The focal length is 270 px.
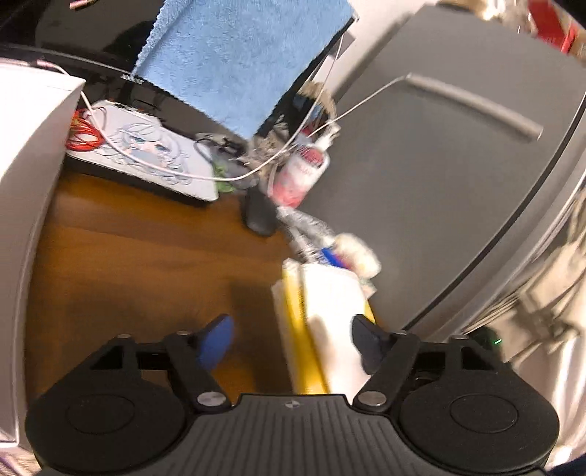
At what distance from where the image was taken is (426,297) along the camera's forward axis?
39.8cm

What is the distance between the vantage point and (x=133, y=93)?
38.9 cm

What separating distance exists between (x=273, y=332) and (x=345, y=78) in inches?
26.59

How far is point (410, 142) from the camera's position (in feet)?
1.457

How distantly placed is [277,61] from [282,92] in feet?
0.219

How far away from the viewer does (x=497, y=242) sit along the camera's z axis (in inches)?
12.77

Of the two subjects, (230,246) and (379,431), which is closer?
(379,431)

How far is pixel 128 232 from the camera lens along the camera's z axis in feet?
0.767

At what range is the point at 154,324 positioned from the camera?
7.29 inches

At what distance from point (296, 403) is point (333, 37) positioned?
58.9 centimetres

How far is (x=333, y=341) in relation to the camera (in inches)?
6.07

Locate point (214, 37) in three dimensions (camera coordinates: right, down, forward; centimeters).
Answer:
(-12.6, -35.1, 31.8)

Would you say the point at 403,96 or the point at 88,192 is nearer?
the point at 88,192

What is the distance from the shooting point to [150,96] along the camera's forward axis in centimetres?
41.0

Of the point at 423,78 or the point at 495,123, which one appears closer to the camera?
the point at 495,123

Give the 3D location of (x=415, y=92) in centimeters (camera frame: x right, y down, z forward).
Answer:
(24.5, -32.8, 43.6)

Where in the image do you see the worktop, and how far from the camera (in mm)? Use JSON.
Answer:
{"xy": [139, 256], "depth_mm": 224}

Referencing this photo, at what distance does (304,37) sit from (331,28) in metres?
0.064

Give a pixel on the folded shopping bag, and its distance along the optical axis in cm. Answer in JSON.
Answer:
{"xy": [326, 315], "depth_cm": 16.5}
